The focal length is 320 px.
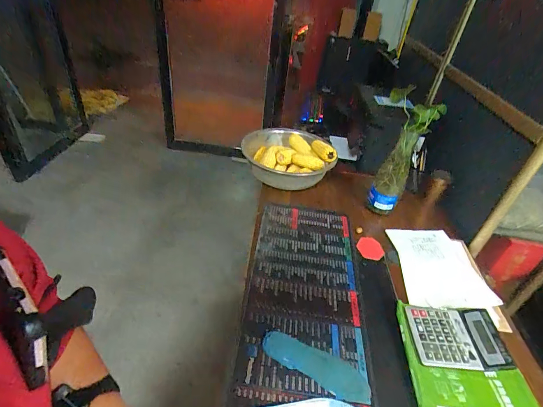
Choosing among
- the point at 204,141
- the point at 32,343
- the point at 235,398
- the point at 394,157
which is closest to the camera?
the point at 32,343

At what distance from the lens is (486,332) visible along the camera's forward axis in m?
0.703

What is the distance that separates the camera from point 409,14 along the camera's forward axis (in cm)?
167.1

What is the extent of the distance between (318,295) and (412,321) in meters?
0.222

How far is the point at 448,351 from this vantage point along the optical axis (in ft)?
2.223

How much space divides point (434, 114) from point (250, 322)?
74.6 centimetres

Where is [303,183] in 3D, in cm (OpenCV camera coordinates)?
(10.9, -7.0, 108.4)

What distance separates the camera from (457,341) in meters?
0.694

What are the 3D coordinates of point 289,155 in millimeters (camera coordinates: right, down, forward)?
(65, -176, 1152)

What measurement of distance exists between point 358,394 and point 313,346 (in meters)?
0.123

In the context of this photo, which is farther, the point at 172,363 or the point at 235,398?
the point at 172,363

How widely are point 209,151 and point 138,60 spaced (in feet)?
3.166

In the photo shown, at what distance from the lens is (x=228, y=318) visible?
1.468m

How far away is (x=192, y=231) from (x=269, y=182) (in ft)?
3.436

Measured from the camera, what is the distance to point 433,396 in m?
0.618

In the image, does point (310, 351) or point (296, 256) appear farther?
point (296, 256)

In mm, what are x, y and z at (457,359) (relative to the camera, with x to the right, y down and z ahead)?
(391, 327, 666)

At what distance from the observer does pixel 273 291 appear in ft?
2.593

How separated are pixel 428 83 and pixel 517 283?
0.864m

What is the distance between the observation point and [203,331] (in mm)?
1475

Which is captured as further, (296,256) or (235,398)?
(296,256)

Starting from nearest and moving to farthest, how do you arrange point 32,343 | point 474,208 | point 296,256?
1. point 32,343
2. point 296,256
3. point 474,208

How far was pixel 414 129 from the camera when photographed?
3.026ft
